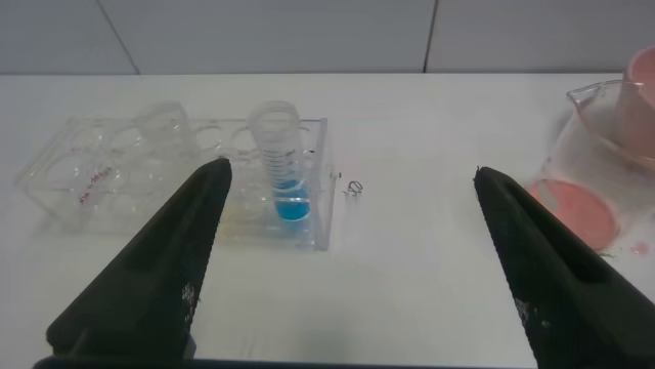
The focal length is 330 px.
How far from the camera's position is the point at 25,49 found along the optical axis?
46.4 cm

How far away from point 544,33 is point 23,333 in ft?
1.890

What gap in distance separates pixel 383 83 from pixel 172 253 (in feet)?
1.275

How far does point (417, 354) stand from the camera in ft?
0.740

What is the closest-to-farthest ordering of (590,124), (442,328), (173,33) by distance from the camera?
(442,328), (590,124), (173,33)

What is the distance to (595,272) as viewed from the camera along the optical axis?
7.6cm

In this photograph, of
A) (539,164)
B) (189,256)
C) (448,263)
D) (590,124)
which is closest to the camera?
(189,256)

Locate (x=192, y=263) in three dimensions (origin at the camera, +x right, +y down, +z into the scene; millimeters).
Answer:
(-35, 20, 87)

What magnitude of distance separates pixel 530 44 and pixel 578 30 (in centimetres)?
4.7

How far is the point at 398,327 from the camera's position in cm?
23.7

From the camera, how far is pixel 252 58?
1.442 feet

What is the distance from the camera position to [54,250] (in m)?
0.303

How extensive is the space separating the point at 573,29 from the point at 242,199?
403mm

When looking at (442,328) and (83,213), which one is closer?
(442,328)

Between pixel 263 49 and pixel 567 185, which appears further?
pixel 263 49

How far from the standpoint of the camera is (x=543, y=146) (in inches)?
13.17

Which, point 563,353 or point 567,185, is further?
point 567,185

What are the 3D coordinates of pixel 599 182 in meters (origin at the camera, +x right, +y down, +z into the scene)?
(0.251, -0.005, 0.301)

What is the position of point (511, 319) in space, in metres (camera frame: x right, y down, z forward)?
(0.132, 0.093, 0.234)

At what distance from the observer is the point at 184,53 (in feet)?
1.453

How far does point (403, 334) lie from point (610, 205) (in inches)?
8.57

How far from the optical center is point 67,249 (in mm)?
302
